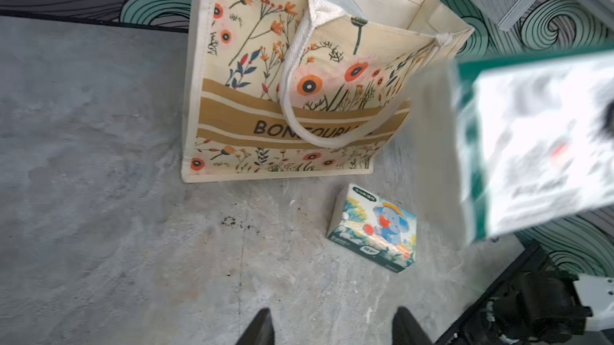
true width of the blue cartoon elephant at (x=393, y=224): 6.1 cm
